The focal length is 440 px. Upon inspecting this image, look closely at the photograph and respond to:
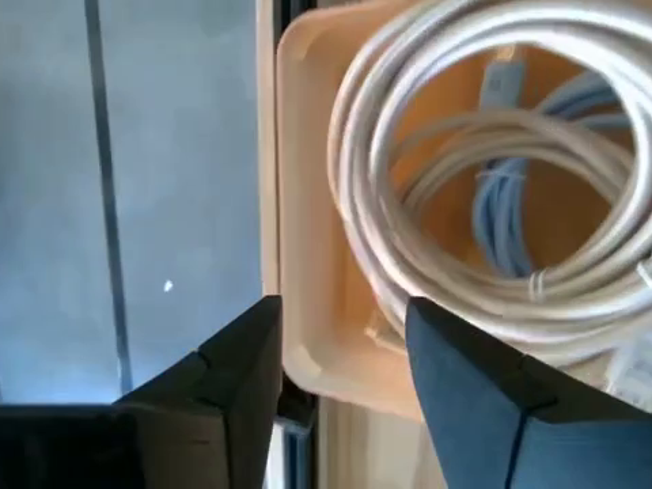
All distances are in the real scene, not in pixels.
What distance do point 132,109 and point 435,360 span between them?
1.74m

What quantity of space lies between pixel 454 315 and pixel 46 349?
2456 mm

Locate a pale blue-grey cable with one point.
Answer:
(511, 216)

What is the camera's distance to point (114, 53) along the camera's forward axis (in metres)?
1.58

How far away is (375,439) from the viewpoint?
0.30 metres

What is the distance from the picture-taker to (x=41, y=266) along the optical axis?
1.97 metres

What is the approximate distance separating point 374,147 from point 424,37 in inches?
1.80

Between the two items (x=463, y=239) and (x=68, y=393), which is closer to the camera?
(x=463, y=239)

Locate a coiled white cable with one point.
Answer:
[511,150]

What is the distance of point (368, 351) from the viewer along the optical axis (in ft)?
0.86

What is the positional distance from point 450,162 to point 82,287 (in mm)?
2006

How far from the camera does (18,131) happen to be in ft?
6.19

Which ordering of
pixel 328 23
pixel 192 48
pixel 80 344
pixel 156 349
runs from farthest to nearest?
pixel 80 344 > pixel 156 349 > pixel 192 48 > pixel 328 23

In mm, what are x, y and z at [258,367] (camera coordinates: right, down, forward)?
(-12, 21, 75)

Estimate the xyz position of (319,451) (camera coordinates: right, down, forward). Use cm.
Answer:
(-0.5, 15.2, 31.9)

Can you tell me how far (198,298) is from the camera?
1580 millimetres

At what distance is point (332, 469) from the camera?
31.7cm

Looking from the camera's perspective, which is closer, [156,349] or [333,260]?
[333,260]

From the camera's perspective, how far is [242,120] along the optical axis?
1.39 metres
